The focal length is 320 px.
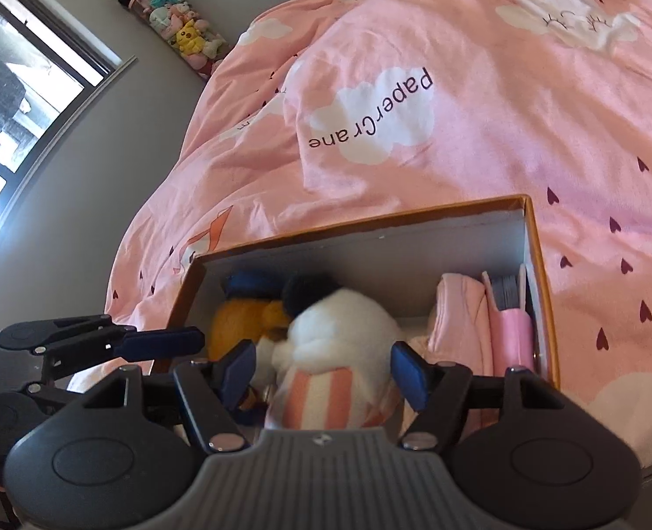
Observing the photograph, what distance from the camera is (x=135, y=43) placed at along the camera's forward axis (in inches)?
51.27

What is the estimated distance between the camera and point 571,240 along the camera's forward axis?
204mm

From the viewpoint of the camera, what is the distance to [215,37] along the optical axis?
1.523 meters

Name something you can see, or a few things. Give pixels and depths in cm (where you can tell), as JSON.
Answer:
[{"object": "open cardboard box", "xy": [374, 246], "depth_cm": 17.4}, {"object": "window", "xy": [19, 88]}, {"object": "pink duvet", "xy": [505, 128], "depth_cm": 22.9}, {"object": "black ear", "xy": [309, 293]}]

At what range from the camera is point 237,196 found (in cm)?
38.0

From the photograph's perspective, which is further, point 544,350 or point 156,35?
point 156,35

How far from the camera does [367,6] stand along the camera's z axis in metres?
0.375

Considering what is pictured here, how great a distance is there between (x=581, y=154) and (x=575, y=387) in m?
0.173

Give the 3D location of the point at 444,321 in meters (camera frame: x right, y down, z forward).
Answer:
(0.057, 0.027, 0.149)

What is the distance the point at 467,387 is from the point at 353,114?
350 millimetres

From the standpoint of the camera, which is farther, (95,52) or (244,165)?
(95,52)

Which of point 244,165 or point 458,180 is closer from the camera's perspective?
point 458,180

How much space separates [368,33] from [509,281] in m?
0.362

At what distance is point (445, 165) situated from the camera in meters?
0.293

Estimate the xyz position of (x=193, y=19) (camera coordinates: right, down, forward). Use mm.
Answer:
(-749, -1404, 1370)

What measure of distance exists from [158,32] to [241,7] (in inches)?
19.92

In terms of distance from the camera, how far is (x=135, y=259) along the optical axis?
1.526 ft

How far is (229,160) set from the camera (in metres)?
0.407
